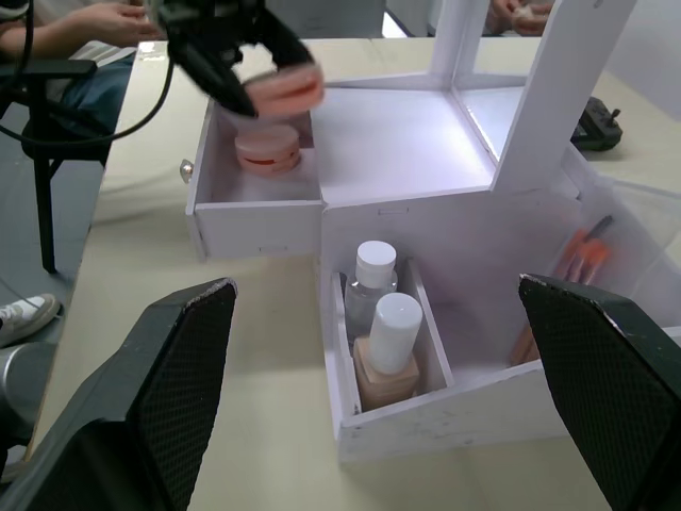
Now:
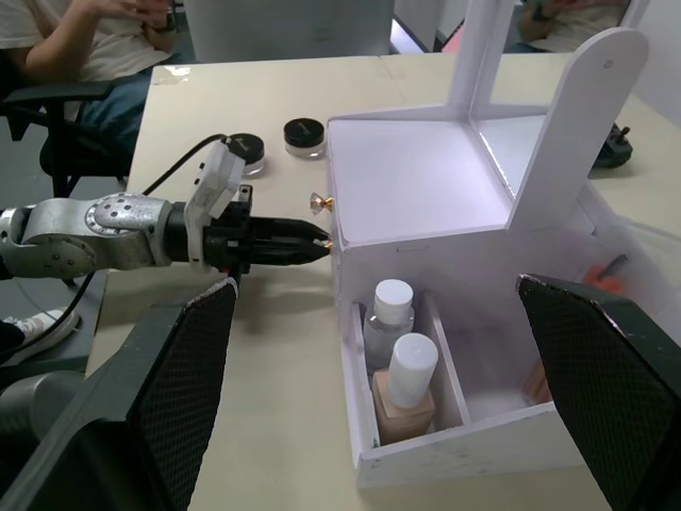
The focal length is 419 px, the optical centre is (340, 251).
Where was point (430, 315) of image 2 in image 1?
[413, 281]
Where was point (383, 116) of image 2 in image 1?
[368, 84]
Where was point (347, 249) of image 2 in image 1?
[327, 210]
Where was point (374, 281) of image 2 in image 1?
[355, 243]
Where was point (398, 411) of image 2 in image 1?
[380, 377]
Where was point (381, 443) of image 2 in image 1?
[362, 410]
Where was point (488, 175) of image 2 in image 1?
[474, 141]
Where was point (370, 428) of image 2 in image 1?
[351, 395]
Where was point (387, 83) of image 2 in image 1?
[375, 63]
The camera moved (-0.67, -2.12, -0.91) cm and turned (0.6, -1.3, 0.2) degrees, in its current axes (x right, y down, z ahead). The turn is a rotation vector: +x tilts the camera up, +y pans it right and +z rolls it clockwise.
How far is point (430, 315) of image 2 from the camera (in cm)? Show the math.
Same point in image 1: (413, 281)
Lens distortion: small
Without the rotation = (413, 281) rotated by (-0.6, 1.3, -0.2) degrees = (423, 285)
Disparity in y = 285 - 315 = -30 px
Pixels from centre = 285 - 251 = 34 px
Depth = (focal length × move down - pixels from centre × move ahead) / disparity = (419 × (-2.12) - 34 × (-0.91)) / (-30) = (-888.28 - (-30.94)) / (-30) = -857.34 / (-30) = 28.6 cm
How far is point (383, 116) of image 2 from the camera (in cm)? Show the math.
Same point in image 1: (368, 84)
Lens distortion: small
Without the rotation = (368, 84) rotated by (-0.6, 1.3, -0.2) degrees = (377, 89)
Disparity in y = 89 - 116 = -27 px
Pixels from centre = 89 - 251 = -162 px
Depth = (focal length × move down - pixels from centre × move ahead) / disparity = (419 × (-2.12) - (-162) × (-0.91)) / (-27) = (-888.28 - 147.42) / (-27) = -1035.7 / (-27) = 38.4 cm
